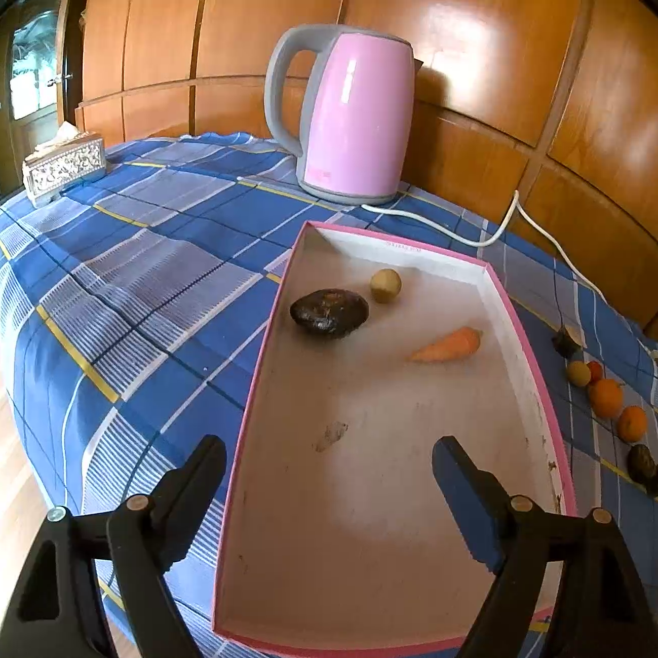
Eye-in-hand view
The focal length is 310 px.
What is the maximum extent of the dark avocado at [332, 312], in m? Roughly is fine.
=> around 0.05 m
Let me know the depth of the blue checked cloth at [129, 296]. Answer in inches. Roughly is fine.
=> around 9 in
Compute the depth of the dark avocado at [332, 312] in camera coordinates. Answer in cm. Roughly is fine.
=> around 19 cm
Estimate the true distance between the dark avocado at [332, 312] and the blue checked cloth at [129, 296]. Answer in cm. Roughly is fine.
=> around 17 cm
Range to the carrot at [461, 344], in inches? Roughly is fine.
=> around 8 in
